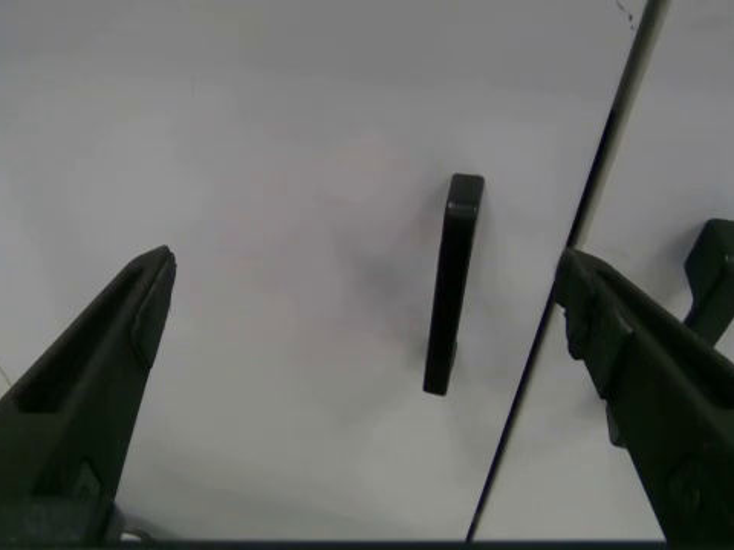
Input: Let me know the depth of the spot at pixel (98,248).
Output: 260 millimeters
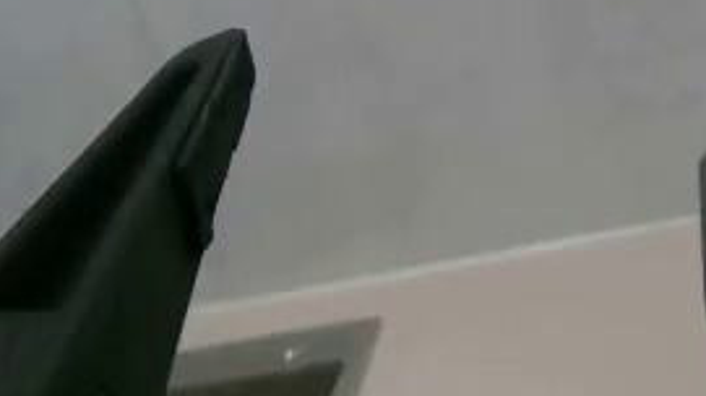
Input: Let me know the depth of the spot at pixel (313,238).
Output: 922 millimeters
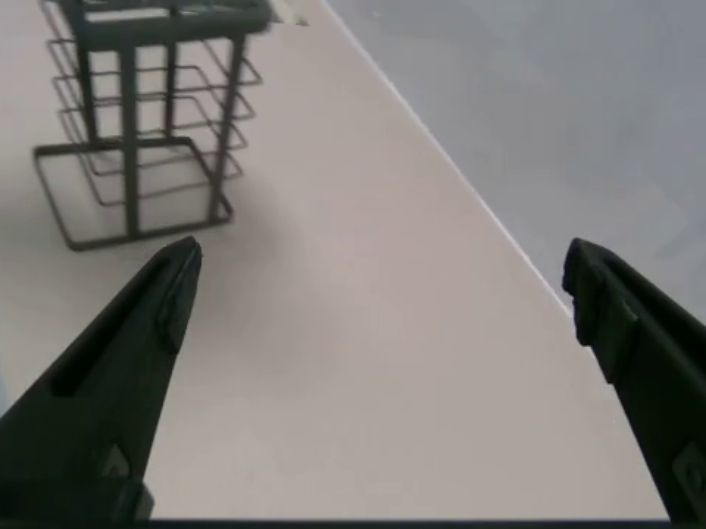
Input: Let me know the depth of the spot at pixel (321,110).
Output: 624 millimeters
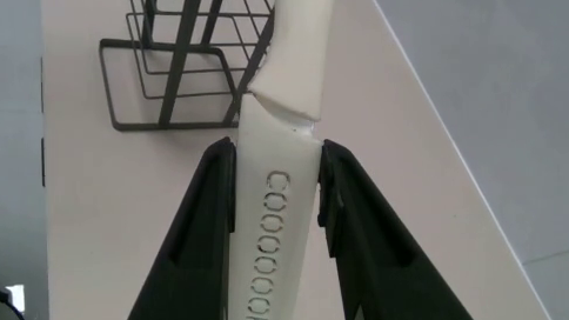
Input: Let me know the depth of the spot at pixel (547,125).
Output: 513 millimeters
